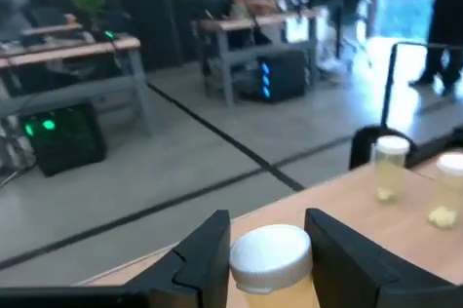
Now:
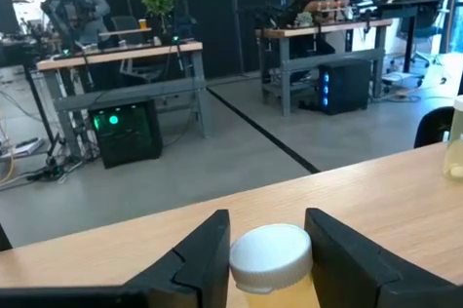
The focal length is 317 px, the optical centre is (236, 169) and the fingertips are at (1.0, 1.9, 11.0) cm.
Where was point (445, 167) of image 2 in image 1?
[374, 190]
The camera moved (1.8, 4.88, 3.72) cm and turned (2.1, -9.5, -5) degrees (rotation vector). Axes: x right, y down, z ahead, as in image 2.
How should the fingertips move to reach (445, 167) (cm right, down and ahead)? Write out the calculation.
Same point in image 1: (374, 190)
Lens distortion: small
Corrected for the turn = (374, 190) rotated by (-2.1, 9.5, 5) degrees = (439, 220)
Disparity in y = 220 − 167 = 53 px
Pixels from centre = 220 − 169 = 51 px
Depth = (focal length × move down − pixels from centre × move ahead) / disparity = (317 × 4.88 − 51 × 3.72) / 53 = (1546.96 − 189.72) / 53 = 1357.24 / 53 = 25.6 cm
Right of the camera ≈ 17.1 cm
Down from the camera ≈ -0.2 cm
Offset = (right, down, depth) − fingertips = (17.1, -0.2, 25.6) − (1.0, 1.9, 11.0) = (16.1, -2.1, 14.6) cm
Is that point where the fingertips would close? no
